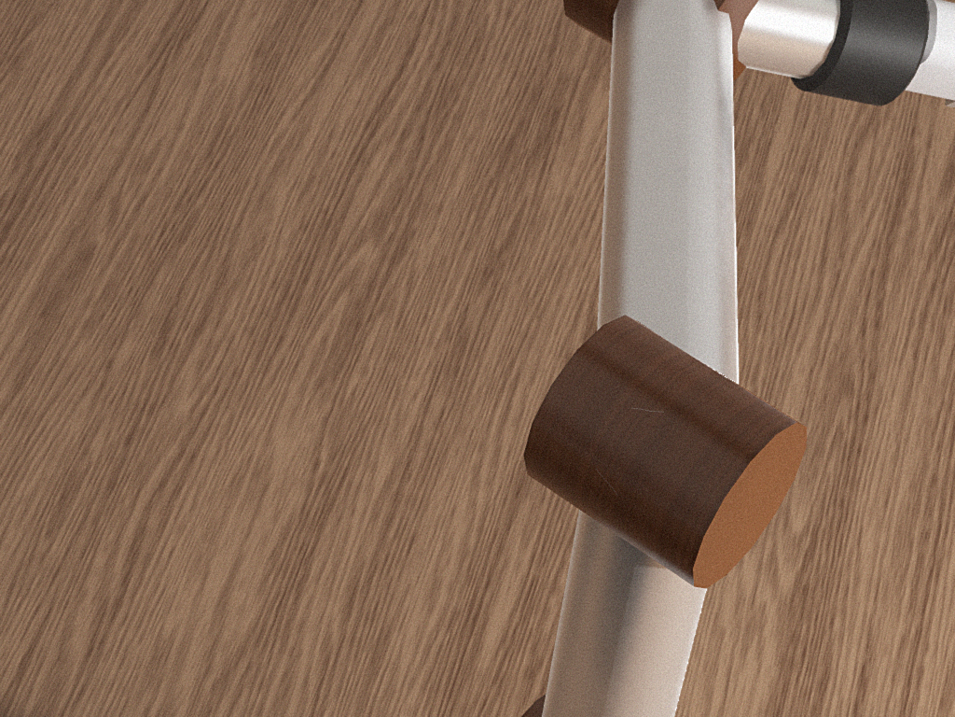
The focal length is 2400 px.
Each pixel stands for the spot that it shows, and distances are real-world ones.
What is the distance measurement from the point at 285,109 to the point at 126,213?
0.130 m

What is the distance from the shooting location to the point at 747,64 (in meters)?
1.073

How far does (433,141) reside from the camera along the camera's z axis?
1.490 metres

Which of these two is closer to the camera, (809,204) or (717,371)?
(717,371)

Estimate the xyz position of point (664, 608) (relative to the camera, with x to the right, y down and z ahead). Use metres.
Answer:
(0.066, 0.089, 0.852)

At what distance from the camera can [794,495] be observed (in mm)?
1326

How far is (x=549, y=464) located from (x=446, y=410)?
0.538 m

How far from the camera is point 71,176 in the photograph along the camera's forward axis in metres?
1.457

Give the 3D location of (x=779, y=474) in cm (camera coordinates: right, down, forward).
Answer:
(10.3, 4.0, 82.1)

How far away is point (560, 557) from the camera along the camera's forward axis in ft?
4.237

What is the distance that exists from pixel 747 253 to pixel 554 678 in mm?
571

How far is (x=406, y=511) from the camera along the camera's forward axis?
1.307 metres

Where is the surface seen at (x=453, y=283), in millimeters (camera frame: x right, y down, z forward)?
(-14, -44, 1415)

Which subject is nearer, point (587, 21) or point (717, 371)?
point (717, 371)

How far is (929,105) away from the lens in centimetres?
153.2

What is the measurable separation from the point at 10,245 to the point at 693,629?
0.667 m

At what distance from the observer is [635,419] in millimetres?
799

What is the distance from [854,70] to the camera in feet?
3.505

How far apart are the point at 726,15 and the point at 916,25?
99 millimetres

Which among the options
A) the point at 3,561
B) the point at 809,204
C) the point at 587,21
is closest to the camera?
the point at 587,21

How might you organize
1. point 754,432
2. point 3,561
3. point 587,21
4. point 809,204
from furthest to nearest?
point 809,204 > point 3,561 > point 587,21 > point 754,432

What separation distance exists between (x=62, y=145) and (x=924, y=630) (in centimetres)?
59.9
